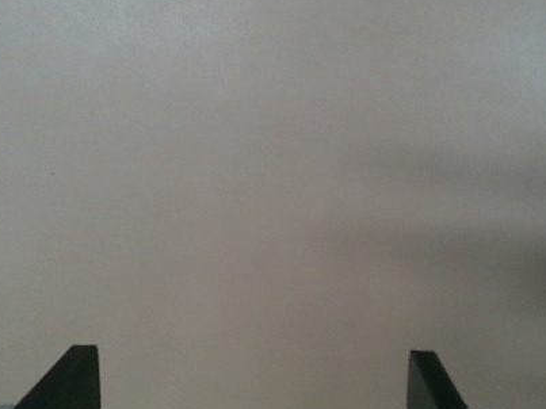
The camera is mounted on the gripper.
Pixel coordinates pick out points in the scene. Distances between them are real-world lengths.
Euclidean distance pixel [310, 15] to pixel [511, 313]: 43.9 cm
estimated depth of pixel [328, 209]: 63.0 cm
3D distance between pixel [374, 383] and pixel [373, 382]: 0.3 cm
